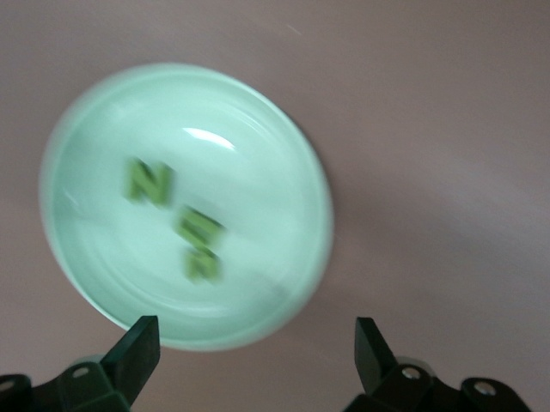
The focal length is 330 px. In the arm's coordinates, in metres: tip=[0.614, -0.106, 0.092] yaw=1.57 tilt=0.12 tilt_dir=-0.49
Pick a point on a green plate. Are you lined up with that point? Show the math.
Green plate: pixel (186, 196)
Spot straight below the gripper: (270, 269)
Offset right in the image ≈ -0.061 m
Offset up in the image ≈ 0.056 m
Image right, in the arm's axes = (cos(yaw), sin(yaw)) = (cos(1.57), sin(1.57)) = (0.001, 1.000)
Image up, in the arm's axes = (-sin(yaw), cos(yaw)) = (-1.000, 0.001)
Move = offset right × image right + offset up × image up = -0.061 × (0.001, 1.000) + 0.056 × (-1.000, 0.001) = (-0.056, -0.061) m
New position = tip + move = (0.614, -0.106) + (-0.056, -0.061) = (0.558, -0.167) m
Distance to move = √((-0.056)² + (-0.061)²) = 0.083 m
Lined up (within 0.02 m)? 0.083 ≥ 0.02, so no
